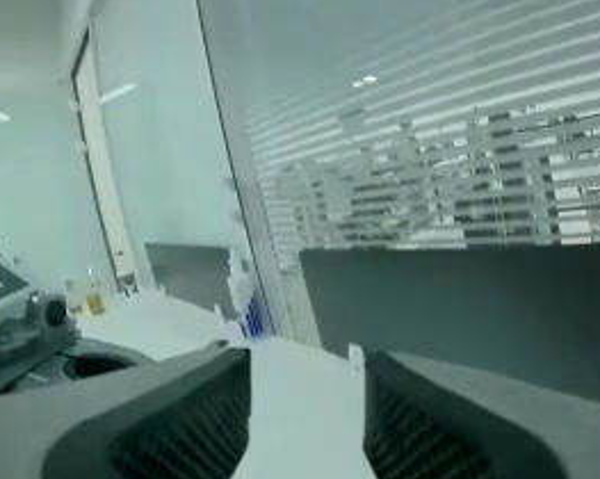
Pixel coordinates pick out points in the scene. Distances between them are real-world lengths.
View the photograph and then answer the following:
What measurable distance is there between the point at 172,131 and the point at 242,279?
0.546m

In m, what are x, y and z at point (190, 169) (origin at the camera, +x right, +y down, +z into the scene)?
(-0.339, -0.208, 1.021)

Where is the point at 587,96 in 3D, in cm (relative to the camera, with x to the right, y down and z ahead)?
(33.6, -15.2, 30.5)

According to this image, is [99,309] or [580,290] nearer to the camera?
[580,290]

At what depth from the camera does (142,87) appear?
3.771ft

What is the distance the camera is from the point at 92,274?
1466mm

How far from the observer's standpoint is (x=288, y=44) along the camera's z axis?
23.84 inches

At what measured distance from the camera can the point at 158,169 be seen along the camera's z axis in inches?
47.37

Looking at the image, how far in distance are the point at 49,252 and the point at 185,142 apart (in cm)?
185.5

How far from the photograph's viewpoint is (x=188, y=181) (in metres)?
1.053

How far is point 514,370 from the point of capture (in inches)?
17.77

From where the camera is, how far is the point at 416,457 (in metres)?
0.089

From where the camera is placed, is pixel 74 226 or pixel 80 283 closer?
pixel 80 283

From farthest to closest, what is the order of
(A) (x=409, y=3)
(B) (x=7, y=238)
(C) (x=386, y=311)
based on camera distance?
(B) (x=7, y=238), (C) (x=386, y=311), (A) (x=409, y=3)

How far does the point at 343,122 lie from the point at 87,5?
1756mm

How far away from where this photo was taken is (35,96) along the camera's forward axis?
6.384 feet

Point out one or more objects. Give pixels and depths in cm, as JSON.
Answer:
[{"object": "dark panel", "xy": [580, 302], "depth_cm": 35.7}]

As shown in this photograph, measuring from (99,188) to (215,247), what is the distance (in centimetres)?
166.5
